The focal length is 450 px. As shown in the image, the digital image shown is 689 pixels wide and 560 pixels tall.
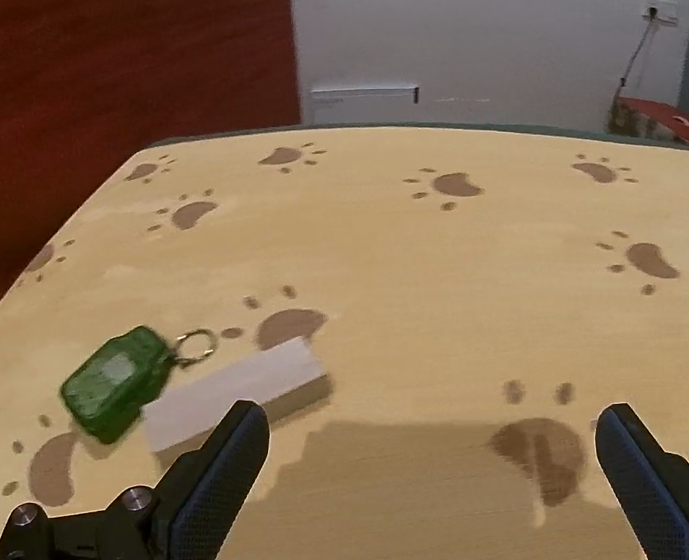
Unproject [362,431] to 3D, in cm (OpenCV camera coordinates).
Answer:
(0.7, 6.7, 19.1)

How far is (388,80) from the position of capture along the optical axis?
1.536 metres

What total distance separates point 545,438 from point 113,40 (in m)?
0.617

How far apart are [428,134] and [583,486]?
1.221 ft

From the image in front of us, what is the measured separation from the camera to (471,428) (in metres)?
0.185

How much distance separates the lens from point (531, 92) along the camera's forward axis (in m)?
1.462

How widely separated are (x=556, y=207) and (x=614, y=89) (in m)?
1.525

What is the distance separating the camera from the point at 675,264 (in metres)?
0.252

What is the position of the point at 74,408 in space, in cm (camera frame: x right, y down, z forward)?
(-14.0, 6.2, 19.0)

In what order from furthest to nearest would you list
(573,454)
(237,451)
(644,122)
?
(644,122), (573,454), (237,451)

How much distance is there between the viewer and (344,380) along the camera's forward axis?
214 millimetres

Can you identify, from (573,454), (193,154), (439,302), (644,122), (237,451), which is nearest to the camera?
(237,451)

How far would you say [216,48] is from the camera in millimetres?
787

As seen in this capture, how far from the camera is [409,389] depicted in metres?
0.205

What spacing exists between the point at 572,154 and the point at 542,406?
1.002ft

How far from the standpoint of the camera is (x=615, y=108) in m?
1.343

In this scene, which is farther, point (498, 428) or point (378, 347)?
point (378, 347)

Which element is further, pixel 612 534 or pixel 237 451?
pixel 612 534

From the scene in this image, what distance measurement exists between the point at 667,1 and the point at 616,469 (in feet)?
6.186

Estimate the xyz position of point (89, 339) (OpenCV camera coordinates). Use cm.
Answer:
(-16.7, 3.7, 25.4)

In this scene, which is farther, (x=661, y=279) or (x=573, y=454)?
(x=661, y=279)

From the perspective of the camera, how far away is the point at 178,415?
0.189 metres

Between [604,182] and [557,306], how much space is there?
0.613 ft
